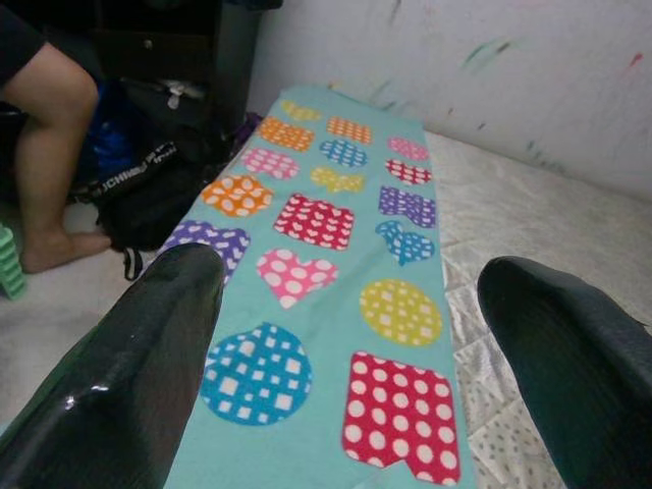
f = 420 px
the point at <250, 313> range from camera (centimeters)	53
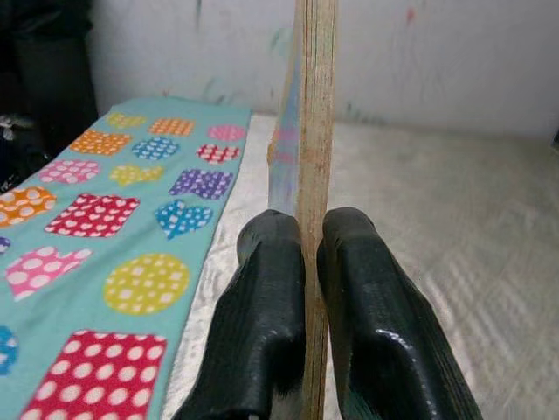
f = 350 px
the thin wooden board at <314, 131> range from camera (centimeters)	9
